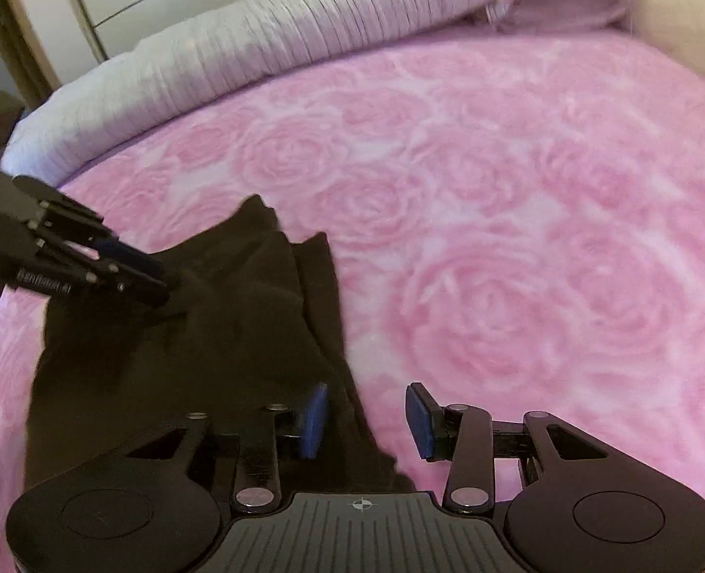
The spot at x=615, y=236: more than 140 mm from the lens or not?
yes

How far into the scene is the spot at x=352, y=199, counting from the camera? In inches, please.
Close to 10.7 in.

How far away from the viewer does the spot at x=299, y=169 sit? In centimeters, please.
Around 30.4 cm.

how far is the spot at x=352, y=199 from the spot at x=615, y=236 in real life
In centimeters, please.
My estimate is 20.3 cm.

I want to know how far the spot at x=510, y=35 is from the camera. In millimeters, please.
Around 441 mm.

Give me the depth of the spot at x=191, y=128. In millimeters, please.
Approximately 392 mm.

